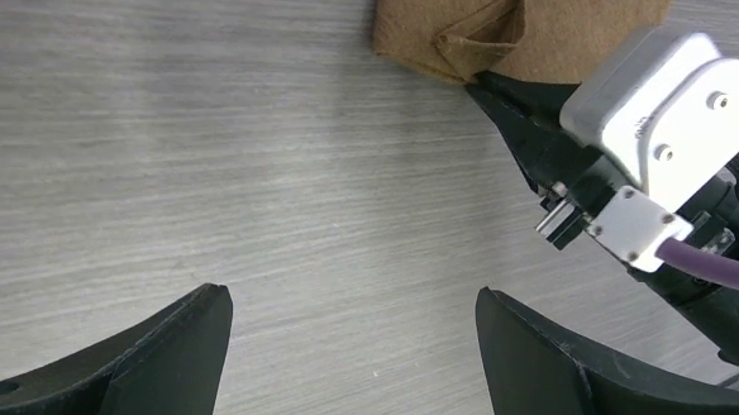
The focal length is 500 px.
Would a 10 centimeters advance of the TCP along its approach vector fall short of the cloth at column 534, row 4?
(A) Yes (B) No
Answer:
A
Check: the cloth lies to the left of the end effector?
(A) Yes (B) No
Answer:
B
